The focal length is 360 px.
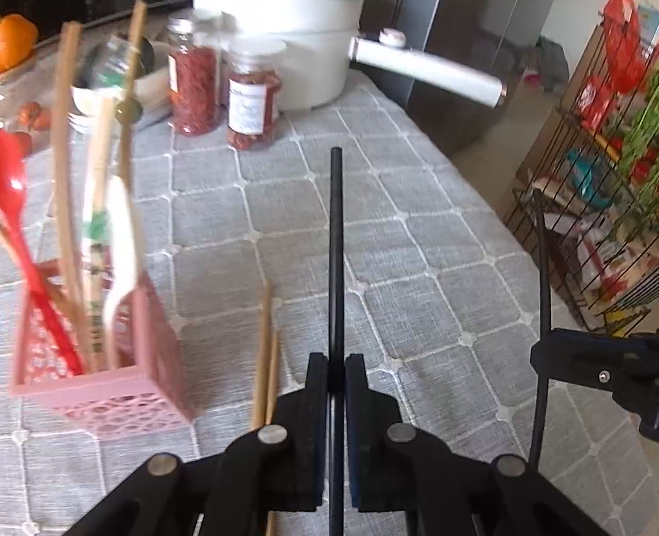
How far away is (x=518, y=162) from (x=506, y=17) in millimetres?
600

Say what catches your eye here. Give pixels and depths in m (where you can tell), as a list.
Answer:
- thin black chopstick [335, 282]: 0.138 m
- pink perforated plastic basket [120, 373]: 0.119 m
- red plastic spoon [8, 183]

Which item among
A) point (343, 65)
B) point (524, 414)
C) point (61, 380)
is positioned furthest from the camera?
point (343, 65)

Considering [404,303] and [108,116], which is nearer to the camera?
[108,116]

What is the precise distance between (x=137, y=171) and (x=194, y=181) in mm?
71

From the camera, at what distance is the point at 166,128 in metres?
0.381

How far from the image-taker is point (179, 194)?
31.8 cm

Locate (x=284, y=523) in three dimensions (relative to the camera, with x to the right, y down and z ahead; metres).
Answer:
(-0.028, 0.152, 0.171)

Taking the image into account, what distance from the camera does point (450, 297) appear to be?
0.962 ft

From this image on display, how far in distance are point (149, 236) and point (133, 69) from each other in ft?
0.595

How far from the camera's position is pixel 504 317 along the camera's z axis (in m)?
0.286

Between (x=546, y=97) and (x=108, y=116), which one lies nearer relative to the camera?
(x=108, y=116)

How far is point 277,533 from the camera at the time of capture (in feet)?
0.544

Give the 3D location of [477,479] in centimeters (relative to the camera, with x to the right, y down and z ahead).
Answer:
(3.3, 4.7, 6.4)

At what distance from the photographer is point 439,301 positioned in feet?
0.948

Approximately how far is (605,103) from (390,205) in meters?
0.371

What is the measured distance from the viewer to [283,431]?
77mm

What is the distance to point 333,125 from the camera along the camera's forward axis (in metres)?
0.425
